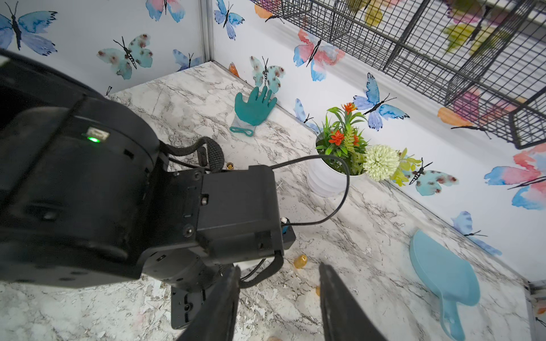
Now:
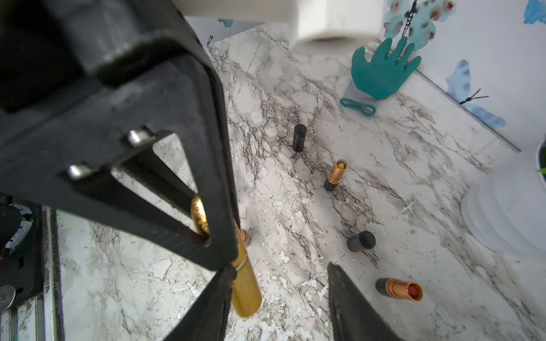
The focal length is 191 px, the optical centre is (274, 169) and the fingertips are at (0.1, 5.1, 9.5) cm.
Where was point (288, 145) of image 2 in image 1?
[195, 163]
